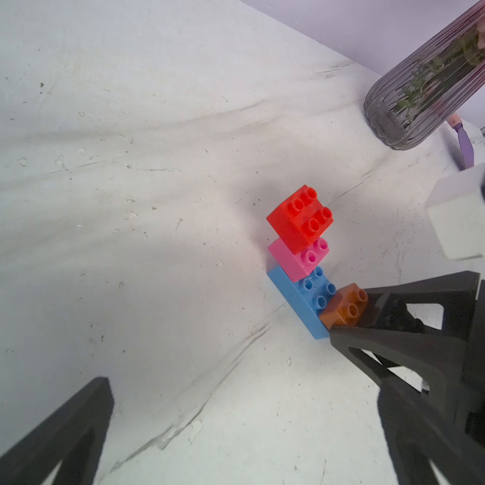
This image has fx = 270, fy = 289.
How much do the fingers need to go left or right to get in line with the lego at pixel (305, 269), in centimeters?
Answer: Approximately 3.9 centimeters right.
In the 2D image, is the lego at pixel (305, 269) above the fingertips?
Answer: Yes.
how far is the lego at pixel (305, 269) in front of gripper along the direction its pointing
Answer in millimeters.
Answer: Approx. 96 millimeters.
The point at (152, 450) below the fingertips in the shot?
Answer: Yes.
